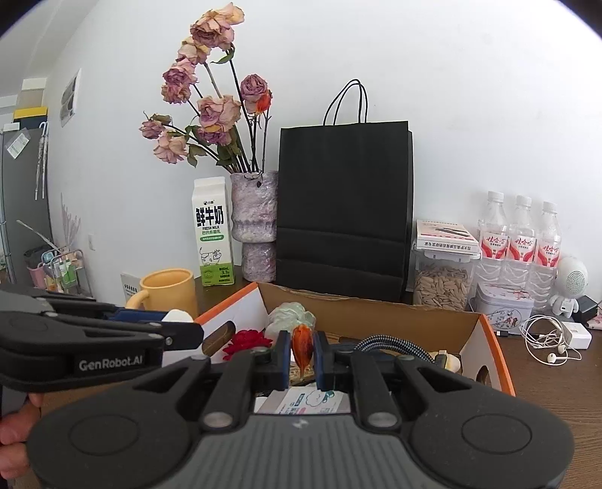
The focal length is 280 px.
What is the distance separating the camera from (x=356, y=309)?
0.366 m

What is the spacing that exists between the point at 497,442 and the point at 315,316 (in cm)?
35.8

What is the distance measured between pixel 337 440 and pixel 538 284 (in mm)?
561

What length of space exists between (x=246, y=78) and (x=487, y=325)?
53.0cm

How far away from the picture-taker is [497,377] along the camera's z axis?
0.660 feet

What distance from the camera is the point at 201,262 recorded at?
0.579 m

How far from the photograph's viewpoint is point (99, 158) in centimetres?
103.2

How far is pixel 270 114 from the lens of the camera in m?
0.597

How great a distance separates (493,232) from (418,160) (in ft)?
0.660

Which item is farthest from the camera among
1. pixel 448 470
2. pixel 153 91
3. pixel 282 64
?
pixel 153 91

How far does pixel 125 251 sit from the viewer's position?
3.554ft

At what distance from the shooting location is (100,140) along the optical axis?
0.992 metres

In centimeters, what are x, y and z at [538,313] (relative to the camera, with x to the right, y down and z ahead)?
(46.5, 8.3, 40.1)

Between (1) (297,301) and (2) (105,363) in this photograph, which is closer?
(2) (105,363)

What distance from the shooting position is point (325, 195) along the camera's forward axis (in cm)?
49.1

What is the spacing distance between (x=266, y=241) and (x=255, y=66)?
0.468m

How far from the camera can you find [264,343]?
316 millimetres

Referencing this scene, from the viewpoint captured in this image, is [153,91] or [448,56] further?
[153,91]

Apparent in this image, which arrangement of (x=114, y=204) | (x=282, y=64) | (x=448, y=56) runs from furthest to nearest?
(x=114, y=204) > (x=282, y=64) > (x=448, y=56)

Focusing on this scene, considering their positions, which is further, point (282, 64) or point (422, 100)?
point (282, 64)

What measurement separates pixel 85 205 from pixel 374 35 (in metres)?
1.603

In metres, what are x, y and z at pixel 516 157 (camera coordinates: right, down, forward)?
(0.415, -0.220, 0.390)

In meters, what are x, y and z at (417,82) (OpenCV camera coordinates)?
(0.233, -0.383, 0.436)
